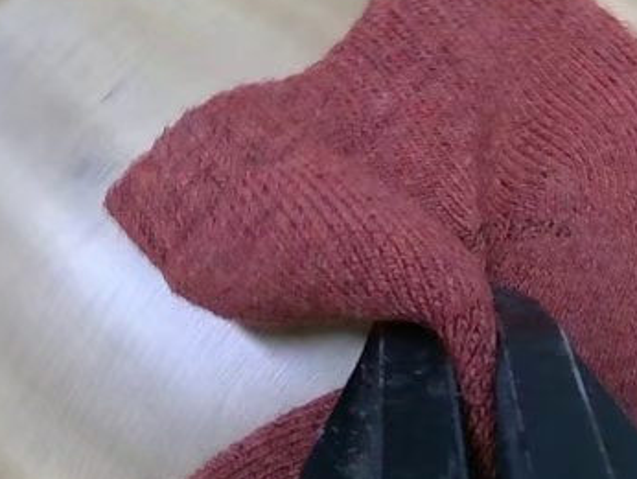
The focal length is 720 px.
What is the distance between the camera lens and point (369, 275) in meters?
0.085

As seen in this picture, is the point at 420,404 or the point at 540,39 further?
the point at 540,39

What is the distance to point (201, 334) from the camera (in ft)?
0.340

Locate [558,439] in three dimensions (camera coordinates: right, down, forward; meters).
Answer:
(0.022, 0.018, 0.063)

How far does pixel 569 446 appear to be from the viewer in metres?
0.062

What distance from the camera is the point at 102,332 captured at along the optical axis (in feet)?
0.347

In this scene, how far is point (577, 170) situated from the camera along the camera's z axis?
0.101 m

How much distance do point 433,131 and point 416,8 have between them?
0.068 ft

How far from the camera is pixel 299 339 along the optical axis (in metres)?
0.100

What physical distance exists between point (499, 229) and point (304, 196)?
0.029 meters

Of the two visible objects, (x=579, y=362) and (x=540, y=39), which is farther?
(x=540, y=39)

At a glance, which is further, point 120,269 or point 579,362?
point 120,269

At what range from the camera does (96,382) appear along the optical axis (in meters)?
0.104

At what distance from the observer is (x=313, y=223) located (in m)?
0.089

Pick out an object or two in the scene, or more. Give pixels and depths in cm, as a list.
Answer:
- rust-red sock (429, 192): 10.0 cm

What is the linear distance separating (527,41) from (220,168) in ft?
0.167

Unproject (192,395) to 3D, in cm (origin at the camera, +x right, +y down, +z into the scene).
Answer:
(-1.7, 2.1, 10.1)

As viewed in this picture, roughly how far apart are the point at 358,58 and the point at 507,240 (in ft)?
0.115
